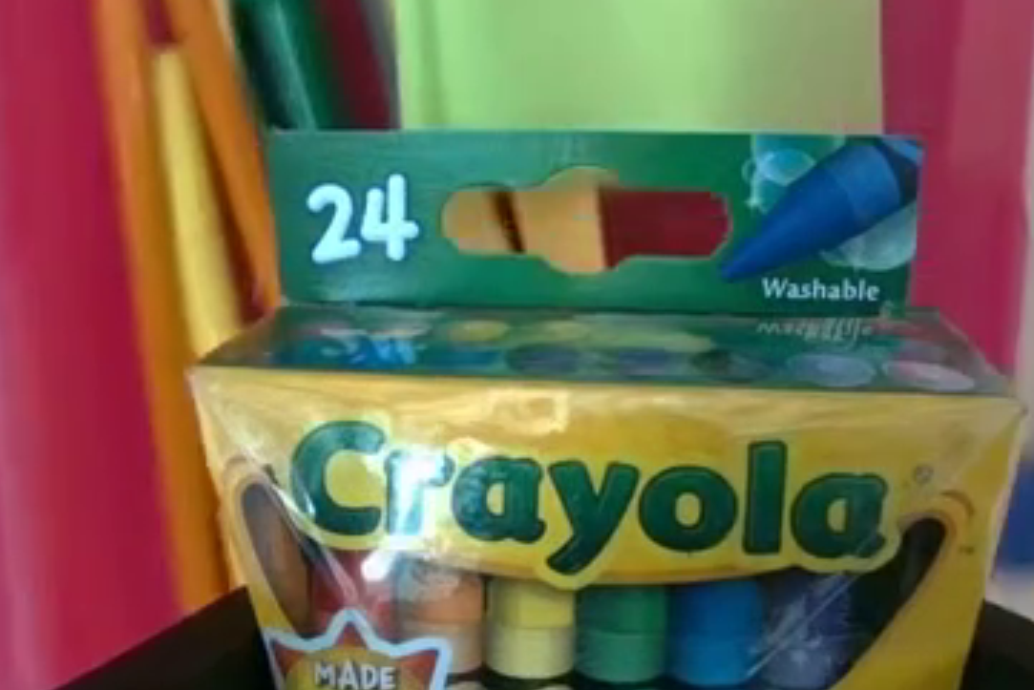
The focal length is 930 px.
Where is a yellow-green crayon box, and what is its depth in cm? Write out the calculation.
Location: (611, 491)
Edge pixels: (230, 541), (995, 541)
Size in the image = 995 - 230 = 765 px
Real size: about 6.3 cm
Distance from the camera = focal length * real size / size in the image = 930 * 6.3 / 765 = 7.7 cm
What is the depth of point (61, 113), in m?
0.15
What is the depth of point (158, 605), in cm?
17.0
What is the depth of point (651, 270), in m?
0.09
